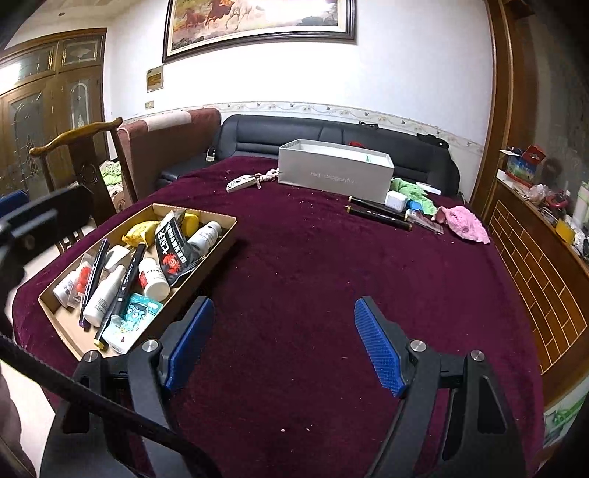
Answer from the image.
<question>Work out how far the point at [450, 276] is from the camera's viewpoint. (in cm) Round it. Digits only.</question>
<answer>31</answer>
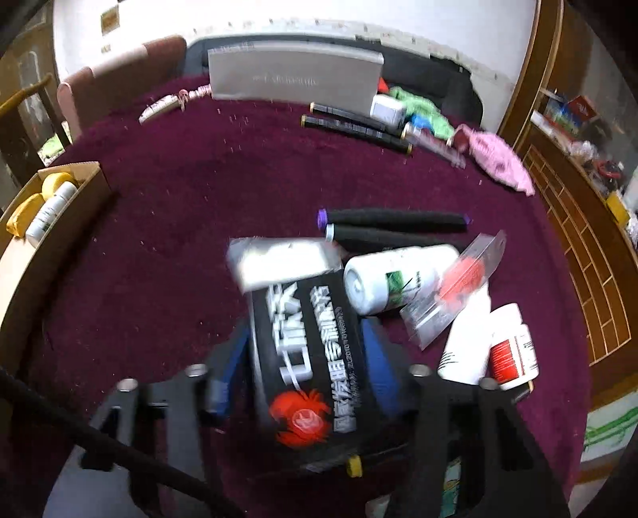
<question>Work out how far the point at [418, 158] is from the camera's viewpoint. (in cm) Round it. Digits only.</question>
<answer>27</answer>
